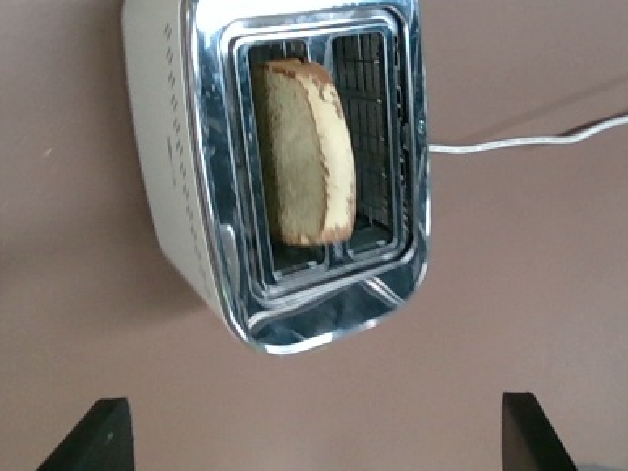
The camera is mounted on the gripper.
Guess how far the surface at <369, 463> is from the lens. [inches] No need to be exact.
Roughly 28 in.
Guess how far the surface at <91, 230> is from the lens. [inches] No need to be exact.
Roughly 20 in.
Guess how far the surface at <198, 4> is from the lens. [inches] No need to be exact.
Roughly 12 in.
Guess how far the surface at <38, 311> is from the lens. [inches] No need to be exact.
Roughly 20 in.
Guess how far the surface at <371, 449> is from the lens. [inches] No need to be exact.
Roughly 28 in.
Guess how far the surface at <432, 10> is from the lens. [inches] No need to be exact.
Roughly 23 in.
